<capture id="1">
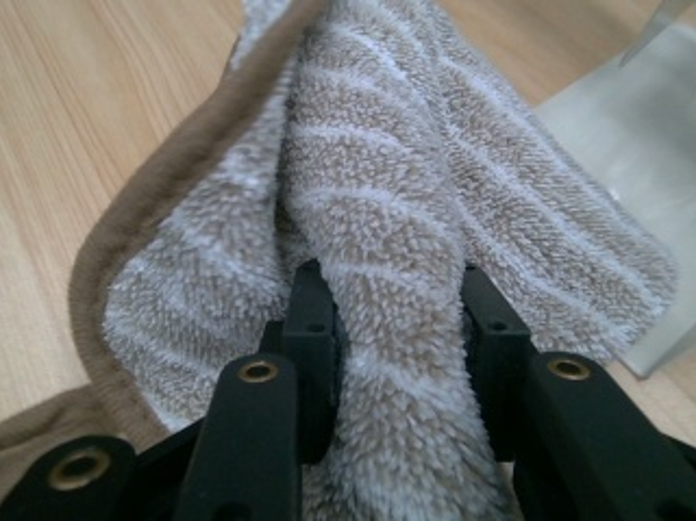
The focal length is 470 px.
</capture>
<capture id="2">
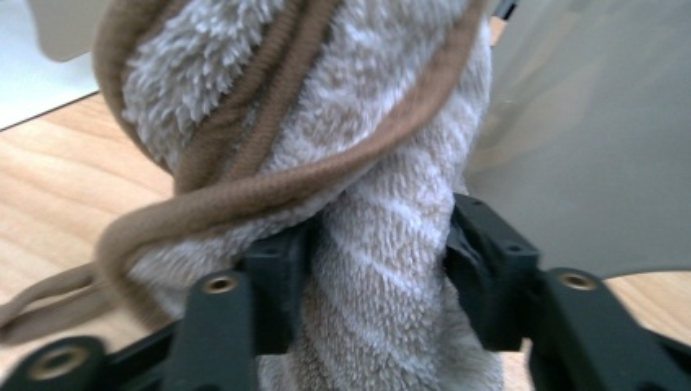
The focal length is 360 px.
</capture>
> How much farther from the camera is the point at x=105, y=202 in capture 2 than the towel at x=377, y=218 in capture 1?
5 centimeters
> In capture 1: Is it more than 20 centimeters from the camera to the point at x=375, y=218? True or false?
false
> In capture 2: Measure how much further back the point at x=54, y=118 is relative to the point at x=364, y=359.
8 centimeters
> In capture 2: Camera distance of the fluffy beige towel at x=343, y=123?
7 centimeters
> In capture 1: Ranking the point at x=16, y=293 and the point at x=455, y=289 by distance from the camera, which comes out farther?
the point at x=16, y=293
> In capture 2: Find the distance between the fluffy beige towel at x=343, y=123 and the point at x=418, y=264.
3 centimeters
